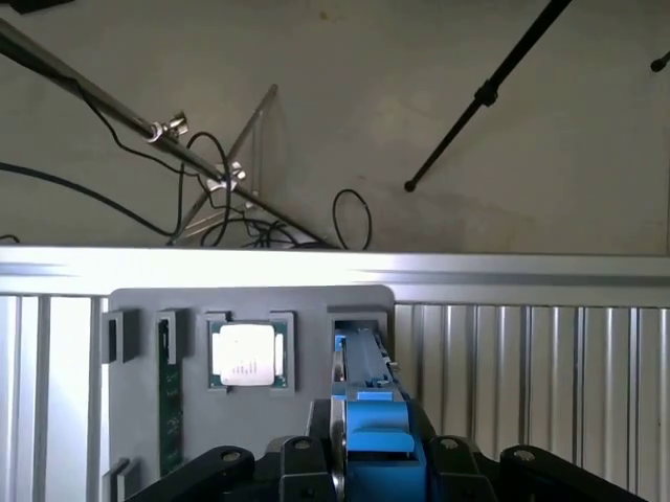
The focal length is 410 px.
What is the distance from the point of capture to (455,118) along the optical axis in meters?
1.154

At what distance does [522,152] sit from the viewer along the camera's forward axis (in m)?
1.152

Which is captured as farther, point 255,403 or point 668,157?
point 668,157

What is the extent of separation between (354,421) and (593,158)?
51.76 inches

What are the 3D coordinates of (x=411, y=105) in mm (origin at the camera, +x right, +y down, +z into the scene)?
(218, -424, 1153)

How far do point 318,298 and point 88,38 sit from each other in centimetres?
128.5

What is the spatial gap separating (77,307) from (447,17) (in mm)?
1230

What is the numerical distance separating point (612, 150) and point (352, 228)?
0.770 meters

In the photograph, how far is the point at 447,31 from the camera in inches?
45.66

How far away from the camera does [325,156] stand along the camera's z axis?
1.147 meters

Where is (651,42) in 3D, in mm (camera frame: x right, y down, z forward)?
(900, -606, 1158)

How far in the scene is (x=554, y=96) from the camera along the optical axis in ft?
3.795

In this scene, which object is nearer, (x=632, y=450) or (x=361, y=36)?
(x=632, y=450)

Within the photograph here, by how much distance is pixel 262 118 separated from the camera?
3.766 feet

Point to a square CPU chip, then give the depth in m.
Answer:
(248, 354), 0.285 m

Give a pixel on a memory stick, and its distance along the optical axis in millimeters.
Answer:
(168,392), 280 millimeters

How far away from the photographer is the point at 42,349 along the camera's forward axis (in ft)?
0.999

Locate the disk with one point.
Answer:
(360,360)

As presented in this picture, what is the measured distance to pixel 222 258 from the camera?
305 millimetres
